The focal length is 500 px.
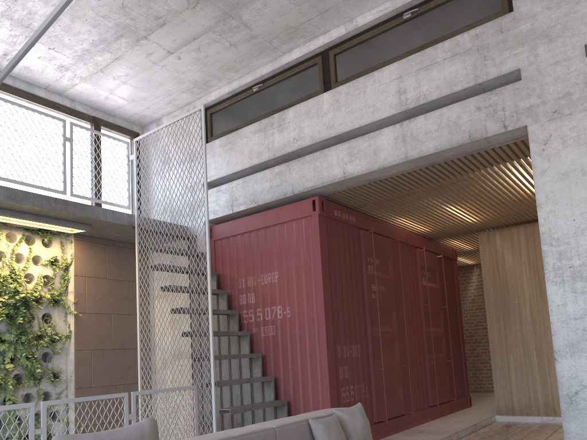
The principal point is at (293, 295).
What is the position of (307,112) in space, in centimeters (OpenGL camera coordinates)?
(17, 226, -619)

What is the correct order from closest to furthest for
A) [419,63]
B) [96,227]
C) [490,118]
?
1. [490,118]
2. [419,63]
3. [96,227]

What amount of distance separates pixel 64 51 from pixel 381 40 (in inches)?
151

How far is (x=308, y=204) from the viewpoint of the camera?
6219mm

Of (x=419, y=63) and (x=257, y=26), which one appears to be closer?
(x=419, y=63)

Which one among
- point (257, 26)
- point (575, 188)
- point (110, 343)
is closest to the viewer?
point (575, 188)

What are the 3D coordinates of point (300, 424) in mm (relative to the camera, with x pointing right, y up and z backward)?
(52, -935, -3653)

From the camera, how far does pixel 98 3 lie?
5369 mm

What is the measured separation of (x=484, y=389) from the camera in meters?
12.3

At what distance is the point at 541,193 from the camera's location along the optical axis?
4.52 meters

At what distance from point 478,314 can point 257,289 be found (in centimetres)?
777

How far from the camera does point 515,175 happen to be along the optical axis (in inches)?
237

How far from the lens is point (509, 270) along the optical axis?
27.4 feet

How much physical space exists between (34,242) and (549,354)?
7.72 metres

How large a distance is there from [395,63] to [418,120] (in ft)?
2.42

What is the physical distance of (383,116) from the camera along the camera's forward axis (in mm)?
5543

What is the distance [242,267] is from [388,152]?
250 centimetres

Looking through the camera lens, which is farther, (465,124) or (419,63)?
(419,63)

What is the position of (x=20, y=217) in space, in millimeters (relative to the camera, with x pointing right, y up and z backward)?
(-3130, 898, -5760)

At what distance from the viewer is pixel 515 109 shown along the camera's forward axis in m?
4.70

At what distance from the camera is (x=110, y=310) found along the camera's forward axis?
715 centimetres

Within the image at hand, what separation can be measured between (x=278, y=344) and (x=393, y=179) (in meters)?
2.46

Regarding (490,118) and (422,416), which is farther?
(422,416)
